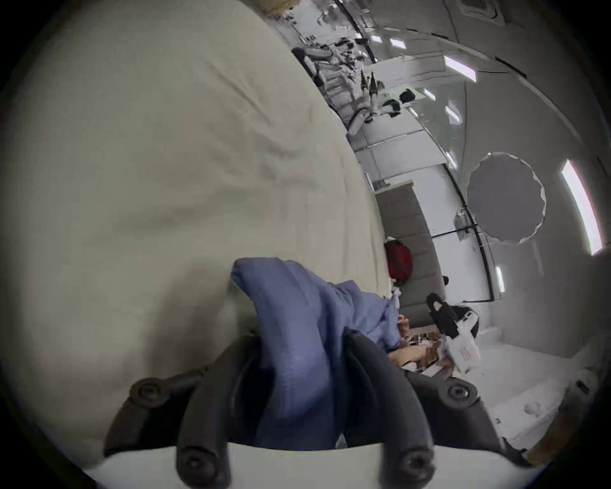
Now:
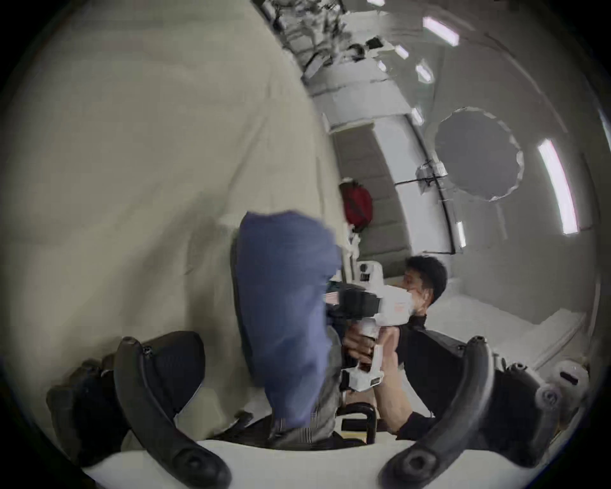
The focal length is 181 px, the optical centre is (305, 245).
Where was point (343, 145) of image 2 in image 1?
[387, 205]
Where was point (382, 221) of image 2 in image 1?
[420, 275]
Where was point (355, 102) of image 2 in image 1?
[393, 158]
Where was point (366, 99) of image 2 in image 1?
[403, 154]
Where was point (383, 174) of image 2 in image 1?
[422, 231]
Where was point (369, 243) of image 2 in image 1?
[410, 296]
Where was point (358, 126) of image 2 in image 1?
[399, 186]
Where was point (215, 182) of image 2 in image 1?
[343, 264]
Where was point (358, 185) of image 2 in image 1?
[399, 243]
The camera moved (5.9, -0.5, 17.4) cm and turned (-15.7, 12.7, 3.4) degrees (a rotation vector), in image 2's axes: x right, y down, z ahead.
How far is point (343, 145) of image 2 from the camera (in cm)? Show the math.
In image 1: (387, 205)
Lens distortion: too large to triangulate
Depth ≈ 116.9 cm
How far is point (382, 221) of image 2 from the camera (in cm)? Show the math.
In image 1: (420, 275)
Lens distortion: too large to triangulate
Depth ≈ 101.9 cm
